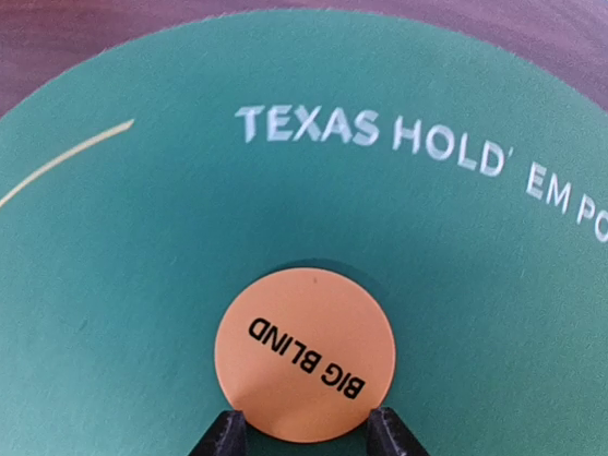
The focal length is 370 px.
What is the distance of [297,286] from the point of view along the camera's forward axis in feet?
0.32

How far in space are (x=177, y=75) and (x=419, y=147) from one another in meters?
0.08

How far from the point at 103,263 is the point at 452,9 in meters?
0.16

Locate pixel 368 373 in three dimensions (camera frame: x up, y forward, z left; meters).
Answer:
(-0.039, 0.093, -0.017)

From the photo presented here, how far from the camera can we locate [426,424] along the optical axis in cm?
9.4

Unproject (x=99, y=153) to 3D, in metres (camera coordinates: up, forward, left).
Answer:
(0.025, 0.108, 0.067)

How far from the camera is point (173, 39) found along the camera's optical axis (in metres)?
0.12

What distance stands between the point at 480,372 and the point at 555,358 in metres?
0.03

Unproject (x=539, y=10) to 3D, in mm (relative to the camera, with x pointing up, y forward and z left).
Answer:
(99, 124, -107)

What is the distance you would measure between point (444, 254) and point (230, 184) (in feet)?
0.22

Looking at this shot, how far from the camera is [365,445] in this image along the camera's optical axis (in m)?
0.09

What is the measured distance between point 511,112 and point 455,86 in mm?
22

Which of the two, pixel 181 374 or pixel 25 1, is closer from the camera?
pixel 181 374

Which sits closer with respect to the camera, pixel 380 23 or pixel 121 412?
pixel 121 412

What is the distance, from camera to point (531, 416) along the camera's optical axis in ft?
0.31

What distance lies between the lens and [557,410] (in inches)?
3.70

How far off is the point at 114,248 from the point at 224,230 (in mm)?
36

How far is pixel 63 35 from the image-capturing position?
0.394 ft

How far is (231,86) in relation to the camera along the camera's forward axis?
0.11 metres

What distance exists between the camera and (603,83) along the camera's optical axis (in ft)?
0.39

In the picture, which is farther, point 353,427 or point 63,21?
point 63,21
